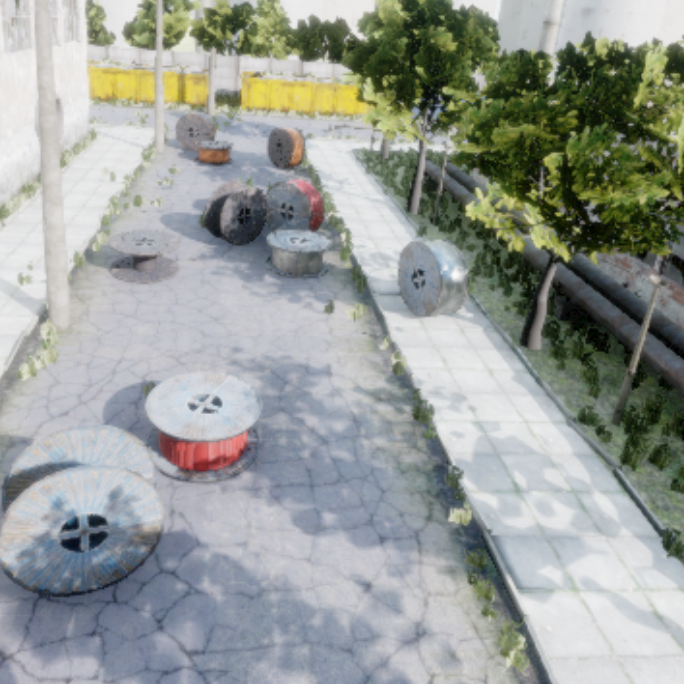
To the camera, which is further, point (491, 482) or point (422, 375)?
point (422, 375)

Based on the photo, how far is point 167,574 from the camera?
9283mm

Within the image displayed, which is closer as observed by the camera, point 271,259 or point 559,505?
point 559,505

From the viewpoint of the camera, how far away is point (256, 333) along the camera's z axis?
15.6 metres

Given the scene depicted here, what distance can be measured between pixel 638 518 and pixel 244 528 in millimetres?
6709

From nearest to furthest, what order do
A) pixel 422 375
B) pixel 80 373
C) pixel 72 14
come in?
pixel 80 373 < pixel 422 375 < pixel 72 14

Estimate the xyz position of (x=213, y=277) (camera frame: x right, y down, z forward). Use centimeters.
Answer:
(-390, -200, 1831)

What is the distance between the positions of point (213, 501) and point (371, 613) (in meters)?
3.04

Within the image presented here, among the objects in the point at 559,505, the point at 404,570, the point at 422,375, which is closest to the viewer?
the point at 404,570

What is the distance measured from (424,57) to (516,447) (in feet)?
46.0

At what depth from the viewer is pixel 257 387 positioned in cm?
1360

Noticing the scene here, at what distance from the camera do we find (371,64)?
69.2 feet

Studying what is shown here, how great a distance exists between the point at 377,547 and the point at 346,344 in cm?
624

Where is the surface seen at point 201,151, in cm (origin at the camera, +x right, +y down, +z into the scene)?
(-728, -988, 3042)

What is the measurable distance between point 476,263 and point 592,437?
27.4ft

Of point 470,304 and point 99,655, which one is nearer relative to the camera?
point 99,655

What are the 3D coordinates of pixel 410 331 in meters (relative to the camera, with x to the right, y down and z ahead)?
(1.76, -0.38, 16.72)

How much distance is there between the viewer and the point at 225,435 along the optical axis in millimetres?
10649

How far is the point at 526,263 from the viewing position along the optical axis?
2107 centimetres

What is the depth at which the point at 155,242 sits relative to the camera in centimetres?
1800

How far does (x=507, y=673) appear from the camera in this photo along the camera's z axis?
29.0 feet

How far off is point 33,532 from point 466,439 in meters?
8.04

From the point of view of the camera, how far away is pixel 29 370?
12.8 meters
